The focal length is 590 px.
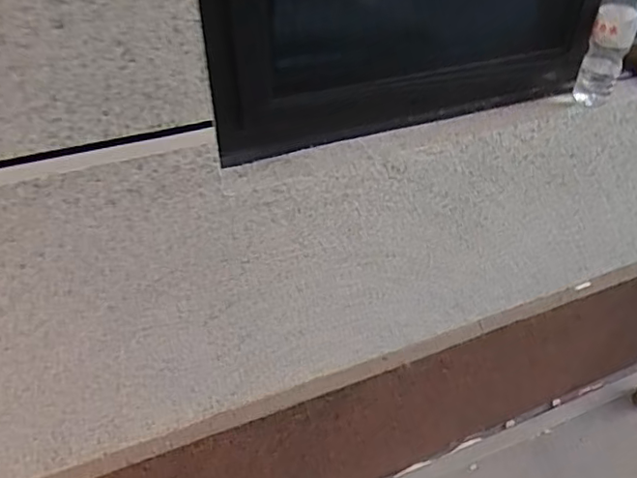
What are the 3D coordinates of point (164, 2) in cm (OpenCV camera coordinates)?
(-15.2, -23.6, 59.8)

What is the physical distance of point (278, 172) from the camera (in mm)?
823

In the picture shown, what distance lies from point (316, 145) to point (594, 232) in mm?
687

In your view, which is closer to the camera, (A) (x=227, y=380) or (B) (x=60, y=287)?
(B) (x=60, y=287)

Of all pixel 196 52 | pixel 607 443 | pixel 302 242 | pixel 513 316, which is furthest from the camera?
pixel 607 443

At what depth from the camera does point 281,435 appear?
116.8 cm

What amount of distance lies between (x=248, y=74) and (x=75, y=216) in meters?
0.37

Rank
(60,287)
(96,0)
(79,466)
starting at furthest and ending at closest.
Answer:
(79,466), (60,287), (96,0)

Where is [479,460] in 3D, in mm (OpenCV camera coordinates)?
(426, 582, 1520)

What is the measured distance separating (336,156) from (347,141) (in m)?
0.04

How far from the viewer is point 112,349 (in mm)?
896

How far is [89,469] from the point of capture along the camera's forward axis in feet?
3.42

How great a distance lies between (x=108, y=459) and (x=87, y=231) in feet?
1.63

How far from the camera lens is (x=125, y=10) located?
0.59 metres

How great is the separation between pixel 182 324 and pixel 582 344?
3.449 feet

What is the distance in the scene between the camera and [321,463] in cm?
130.7

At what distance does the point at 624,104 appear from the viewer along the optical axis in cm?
97.9

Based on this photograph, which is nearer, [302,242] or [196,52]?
[196,52]

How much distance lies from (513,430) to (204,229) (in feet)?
3.83

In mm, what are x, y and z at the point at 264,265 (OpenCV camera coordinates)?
(-81, 40, 899)

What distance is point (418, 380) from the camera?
124.3 centimetres

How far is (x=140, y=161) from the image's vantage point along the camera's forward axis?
0.71 meters

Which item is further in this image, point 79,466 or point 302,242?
point 79,466
